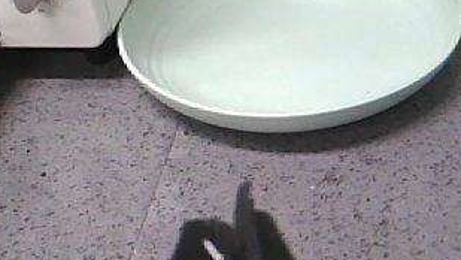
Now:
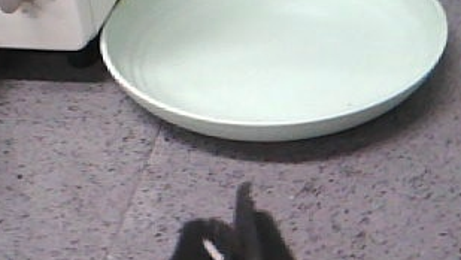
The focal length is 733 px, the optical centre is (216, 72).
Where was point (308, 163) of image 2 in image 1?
[328, 153]
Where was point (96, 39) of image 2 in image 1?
[113, 35]
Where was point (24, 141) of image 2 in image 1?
[46, 139]
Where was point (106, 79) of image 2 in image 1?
[124, 75]
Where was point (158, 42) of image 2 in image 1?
[175, 36]
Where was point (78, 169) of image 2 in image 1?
[100, 165]
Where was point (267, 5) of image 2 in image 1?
out of view
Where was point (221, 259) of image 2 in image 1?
on the gripper
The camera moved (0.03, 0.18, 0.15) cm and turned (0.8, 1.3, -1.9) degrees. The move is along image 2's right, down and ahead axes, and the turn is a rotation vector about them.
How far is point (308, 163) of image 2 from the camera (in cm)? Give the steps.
Match in image 1: (328, 153)
Lens distortion: small
With the camera's turn undone = (328, 153) rotated by (-0.8, -1.3, 1.9) degrees = (308, 166)
Shift in y = 166 - 163 = 3 px, too small to triangulate
Depth by eye ≈ 36.1 cm
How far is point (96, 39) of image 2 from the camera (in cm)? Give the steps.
Match in image 1: (113, 35)
Lens distortion: small
With the camera's turn undone = (113, 35) rotated by (-0.8, -1.3, 1.9) degrees = (97, 41)
Shift in y = 41 - 39 = 2 px, too small to triangulate
Depth by eye ≈ 43.6 cm
